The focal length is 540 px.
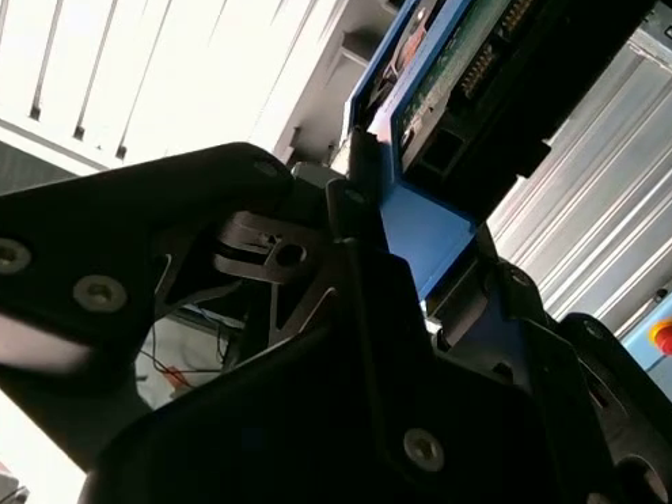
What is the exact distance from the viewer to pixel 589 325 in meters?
0.12

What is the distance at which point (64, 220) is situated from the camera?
8.0 centimetres

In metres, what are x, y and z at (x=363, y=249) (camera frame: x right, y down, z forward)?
(0.005, -0.001, 0.095)

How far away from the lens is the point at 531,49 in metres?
0.11

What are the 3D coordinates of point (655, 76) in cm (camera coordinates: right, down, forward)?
(27.3, -15.0, 43.4)

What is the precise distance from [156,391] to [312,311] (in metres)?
1.78

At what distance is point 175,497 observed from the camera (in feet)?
0.18

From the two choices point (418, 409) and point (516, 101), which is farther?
point (516, 101)

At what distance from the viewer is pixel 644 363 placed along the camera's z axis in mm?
558

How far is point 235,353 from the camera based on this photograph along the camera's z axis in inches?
56.62

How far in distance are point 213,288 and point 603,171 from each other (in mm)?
477

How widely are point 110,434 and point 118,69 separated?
463 millimetres

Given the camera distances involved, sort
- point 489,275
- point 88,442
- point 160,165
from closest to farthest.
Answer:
1. point 88,442
2. point 160,165
3. point 489,275

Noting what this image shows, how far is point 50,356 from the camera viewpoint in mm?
69

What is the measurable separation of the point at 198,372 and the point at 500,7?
167.2 cm

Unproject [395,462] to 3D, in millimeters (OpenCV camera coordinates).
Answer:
(7, 25, 65)

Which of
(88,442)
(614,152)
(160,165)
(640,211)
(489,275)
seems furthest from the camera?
(640,211)

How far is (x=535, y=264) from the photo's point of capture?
54.9 centimetres

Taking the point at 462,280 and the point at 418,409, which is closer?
the point at 418,409

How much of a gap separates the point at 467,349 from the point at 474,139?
4.7cm

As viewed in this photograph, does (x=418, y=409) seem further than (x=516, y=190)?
No

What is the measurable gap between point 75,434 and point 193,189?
4.4 centimetres

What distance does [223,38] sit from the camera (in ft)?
1.46
